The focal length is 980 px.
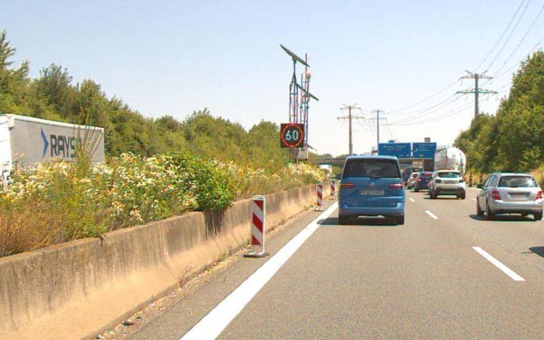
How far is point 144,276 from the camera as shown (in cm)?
1129

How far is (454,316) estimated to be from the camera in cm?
1018

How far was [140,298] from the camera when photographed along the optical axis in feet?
35.1

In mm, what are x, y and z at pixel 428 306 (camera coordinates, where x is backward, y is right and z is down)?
(-10855, 1751, 1460)

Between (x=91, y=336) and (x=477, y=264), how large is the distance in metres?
8.37

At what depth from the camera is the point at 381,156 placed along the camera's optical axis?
27.2 meters

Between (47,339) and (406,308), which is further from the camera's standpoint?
(406,308)

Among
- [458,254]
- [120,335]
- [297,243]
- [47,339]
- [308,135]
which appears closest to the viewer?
[47,339]

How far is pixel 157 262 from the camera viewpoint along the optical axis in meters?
12.1

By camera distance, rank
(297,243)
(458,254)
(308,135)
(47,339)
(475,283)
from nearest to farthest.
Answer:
(47,339)
(475,283)
(458,254)
(297,243)
(308,135)

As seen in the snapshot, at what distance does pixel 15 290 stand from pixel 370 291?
566 cm

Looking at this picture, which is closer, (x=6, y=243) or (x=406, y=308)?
(x=6, y=243)

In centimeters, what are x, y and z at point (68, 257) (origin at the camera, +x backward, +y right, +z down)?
(-878, -175, 73)

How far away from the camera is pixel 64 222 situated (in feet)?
33.1

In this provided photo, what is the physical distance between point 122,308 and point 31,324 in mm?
2296

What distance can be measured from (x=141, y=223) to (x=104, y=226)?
1.96 metres

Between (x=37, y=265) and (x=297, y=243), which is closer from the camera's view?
(x=37, y=265)

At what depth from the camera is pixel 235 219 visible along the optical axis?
1909 centimetres

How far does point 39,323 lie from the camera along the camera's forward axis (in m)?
7.87

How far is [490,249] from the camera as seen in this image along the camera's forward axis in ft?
61.7

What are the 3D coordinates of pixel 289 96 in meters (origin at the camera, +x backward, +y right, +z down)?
(-47.88, 0.85, -3.44)

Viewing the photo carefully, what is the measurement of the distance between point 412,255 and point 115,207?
7754mm

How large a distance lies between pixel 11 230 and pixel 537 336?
4726 millimetres
